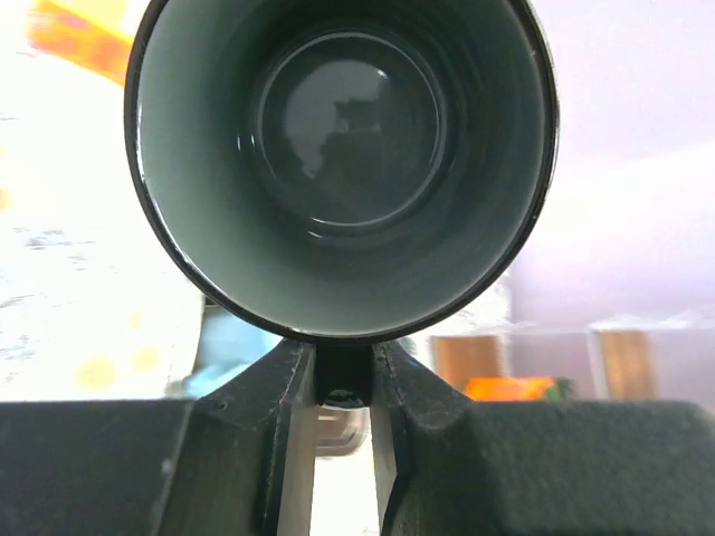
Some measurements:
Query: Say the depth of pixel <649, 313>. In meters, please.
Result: It's roughly 0.722 meters from the lens.
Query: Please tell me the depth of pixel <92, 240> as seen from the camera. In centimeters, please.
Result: Depth: 38.4 centimeters.
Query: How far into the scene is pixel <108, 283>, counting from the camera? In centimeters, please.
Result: Around 38.9 centimeters.
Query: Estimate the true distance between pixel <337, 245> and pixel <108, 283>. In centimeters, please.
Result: The distance is about 32.7 centimeters.
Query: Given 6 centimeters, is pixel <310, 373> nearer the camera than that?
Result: no
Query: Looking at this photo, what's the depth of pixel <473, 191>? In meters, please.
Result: I'd say 0.119 meters.
